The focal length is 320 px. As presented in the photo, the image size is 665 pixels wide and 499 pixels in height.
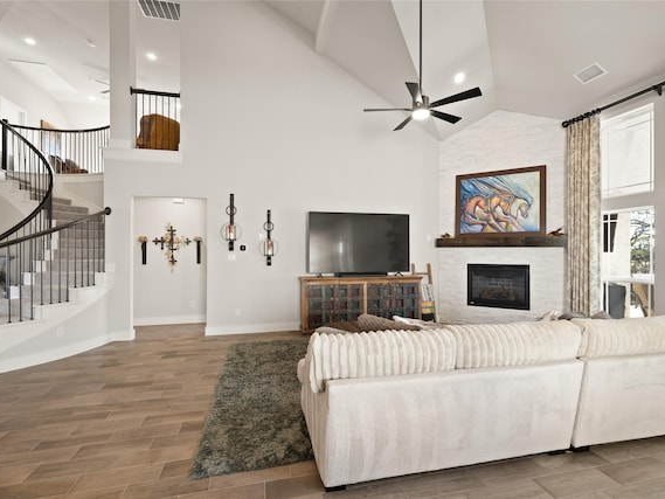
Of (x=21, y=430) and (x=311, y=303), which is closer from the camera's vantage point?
(x=21, y=430)

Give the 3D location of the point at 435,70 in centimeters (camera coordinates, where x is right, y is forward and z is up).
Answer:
(155, 484, 270)

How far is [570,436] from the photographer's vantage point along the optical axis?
2115 mm

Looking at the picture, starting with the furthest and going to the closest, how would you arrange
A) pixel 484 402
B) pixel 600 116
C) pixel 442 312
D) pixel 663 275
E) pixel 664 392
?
pixel 442 312
pixel 600 116
pixel 663 275
pixel 664 392
pixel 484 402

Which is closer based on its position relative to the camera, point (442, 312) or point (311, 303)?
point (311, 303)

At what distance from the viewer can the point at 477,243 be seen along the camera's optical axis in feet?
19.1

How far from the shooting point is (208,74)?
17.3 ft

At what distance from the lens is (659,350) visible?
7.28ft

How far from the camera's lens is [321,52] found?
5.72m

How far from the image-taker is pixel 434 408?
181cm

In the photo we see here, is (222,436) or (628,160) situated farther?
(628,160)

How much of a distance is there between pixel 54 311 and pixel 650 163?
7971mm

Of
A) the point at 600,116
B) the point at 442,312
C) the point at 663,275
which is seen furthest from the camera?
the point at 442,312

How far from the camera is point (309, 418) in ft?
7.10

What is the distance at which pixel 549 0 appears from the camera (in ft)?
11.8

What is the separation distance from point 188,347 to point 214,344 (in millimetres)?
348

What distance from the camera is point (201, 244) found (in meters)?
6.10

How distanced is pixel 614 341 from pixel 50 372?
5.33 metres

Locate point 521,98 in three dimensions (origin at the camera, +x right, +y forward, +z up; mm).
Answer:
(3115, 5294, 2484)

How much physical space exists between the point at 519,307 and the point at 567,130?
3.03m

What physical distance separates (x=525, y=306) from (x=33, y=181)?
8.97 meters

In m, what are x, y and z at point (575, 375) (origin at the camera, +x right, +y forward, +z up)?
(1.54, 2.04, -0.80)

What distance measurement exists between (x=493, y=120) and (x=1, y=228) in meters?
8.38
